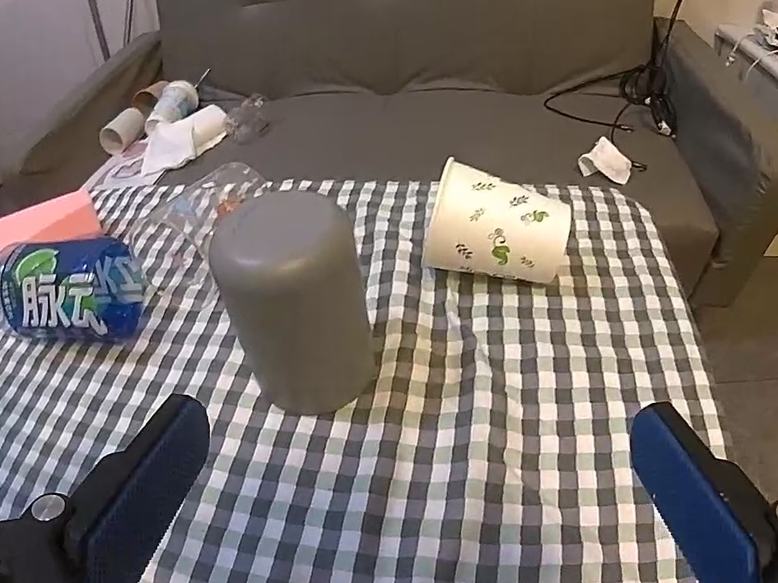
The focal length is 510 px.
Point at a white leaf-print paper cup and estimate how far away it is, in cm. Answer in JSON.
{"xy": [497, 227], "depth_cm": 29.4}
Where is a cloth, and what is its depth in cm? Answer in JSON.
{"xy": [443, 572], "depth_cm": 19.3}
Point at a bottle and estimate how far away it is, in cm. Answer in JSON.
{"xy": [62, 290], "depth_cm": 26.2}
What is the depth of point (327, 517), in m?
0.22
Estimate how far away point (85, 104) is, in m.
0.88
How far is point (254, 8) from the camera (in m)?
1.01
